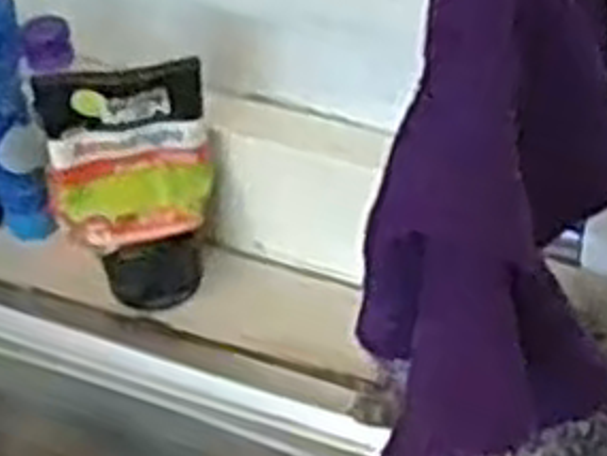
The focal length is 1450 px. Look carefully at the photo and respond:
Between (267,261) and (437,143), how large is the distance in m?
0.350

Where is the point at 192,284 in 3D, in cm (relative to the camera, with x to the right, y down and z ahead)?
(-5.6, 2.9, 74.3)

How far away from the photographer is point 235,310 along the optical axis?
0.748 m

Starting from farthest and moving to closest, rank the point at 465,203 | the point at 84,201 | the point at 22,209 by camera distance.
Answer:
1. the point at 22,209
2. the point at 84,201
3. the point at 465,203

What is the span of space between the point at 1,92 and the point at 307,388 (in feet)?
0.700

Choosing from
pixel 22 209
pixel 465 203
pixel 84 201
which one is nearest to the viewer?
pixel 465 203

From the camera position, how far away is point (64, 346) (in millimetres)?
780

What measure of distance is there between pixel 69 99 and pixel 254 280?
138mm

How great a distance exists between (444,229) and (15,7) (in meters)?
0.400

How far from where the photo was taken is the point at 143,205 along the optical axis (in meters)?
0.714

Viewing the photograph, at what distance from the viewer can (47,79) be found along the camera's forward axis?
673 millimetres

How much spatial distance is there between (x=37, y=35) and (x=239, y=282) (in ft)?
0.516

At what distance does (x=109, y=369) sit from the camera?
2.575 feet

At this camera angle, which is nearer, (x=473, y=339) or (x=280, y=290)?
(x=473, y=339)

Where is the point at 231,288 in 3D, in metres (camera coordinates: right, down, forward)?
(-0.037, 0.031, 0.746)

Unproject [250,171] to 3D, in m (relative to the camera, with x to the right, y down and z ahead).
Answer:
(-0.026, -0.028, 0.731)

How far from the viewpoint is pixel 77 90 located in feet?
2.197

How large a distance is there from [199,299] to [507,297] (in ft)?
1.187

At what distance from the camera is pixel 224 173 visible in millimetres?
726

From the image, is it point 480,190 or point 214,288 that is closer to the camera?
point 480,190

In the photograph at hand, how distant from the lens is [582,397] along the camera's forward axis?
472 mm

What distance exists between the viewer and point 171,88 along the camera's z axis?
2.214 feet

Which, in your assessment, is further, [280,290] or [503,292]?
[280,290]
